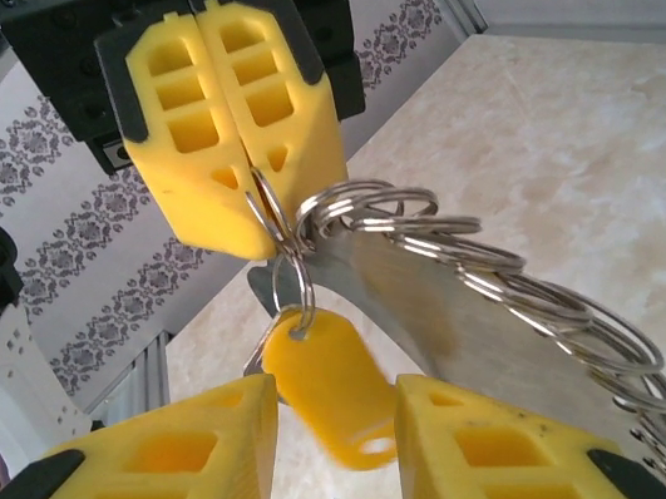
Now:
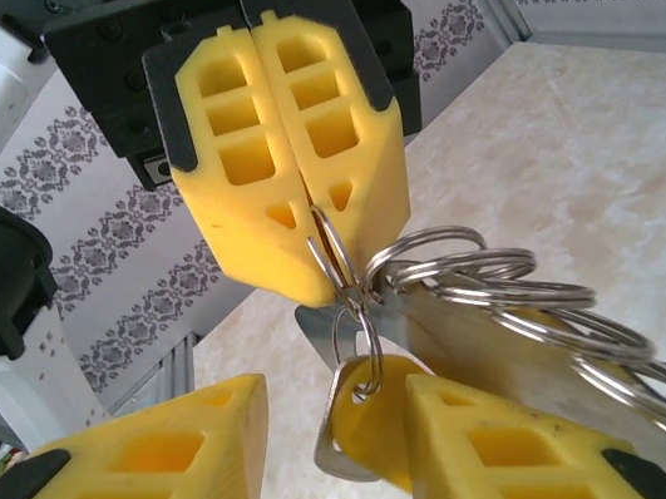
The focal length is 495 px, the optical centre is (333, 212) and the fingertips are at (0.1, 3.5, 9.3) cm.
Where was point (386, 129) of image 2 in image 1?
[318, 101]
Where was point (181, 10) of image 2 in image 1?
out of view
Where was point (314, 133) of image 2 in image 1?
[253, 105]
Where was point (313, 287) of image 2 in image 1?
[255, 241]
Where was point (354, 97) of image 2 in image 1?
[289, 73]
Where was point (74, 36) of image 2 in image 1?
[29, 25]
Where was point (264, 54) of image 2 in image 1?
[207, 37]
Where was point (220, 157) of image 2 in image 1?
[168, 128]
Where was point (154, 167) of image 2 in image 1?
[113, 151]
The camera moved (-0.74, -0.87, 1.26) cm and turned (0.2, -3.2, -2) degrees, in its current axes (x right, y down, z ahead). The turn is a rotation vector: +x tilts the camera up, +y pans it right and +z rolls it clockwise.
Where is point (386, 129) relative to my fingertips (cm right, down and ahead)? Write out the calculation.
Same point in image 1: (318, 101)
Lens distortion: small
Without the rotation = (318, 101) rotated by (-0.2, 3.2, 2) degrees = (349, 103)
Disparity in x = 349 - 386 = -37 px
Pixels from centre = 349 - 333 = 16 px
Depth = (focal length · move right - pixels from centre · move ahead) / disparity = (495 · (-0.74) - 16 · 1.26) / (-37) = (-366.3 - 20.16) / (-37) = -386.46 / (-37) = 10.4 cm
Right of the camera = (x - centre x) · depth / focal length = (386 - 333) · 10.4 / 495 = 1.1 cm
Down from the camera = (y - centre y) · depth / focal length = (129 - 212) · 10.4 / 495 = -1.7 cm
From the fingertips = (right, down, depth) - fingertips = (1.1, -1.7, 10.4) - (0.1, 3.5, 9.3) = (1.0, -5.2, 1.1) cm
Between the fingers? no
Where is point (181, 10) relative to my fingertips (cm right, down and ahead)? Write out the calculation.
Same point in image 1: out of view, so can't triangulate
Depth by eye ≈ 12.9 cm
Right of the camera = (x - centre x) · depth / focal length = (181 - 333) · 12.9 / 495 = -4.0 cm
Down from the camera = (y - centre y) · depth / focal length = (10 - 212) · 12.9 / 495 = -5.3 cm
From the fingertips = (right, down, depth) - fingertips = (-4.0, -5.3, 12.9) - (0.1, 3.5, 9.3) = (-4.1, -8.8, 3.6) cm
Between the fingers? no
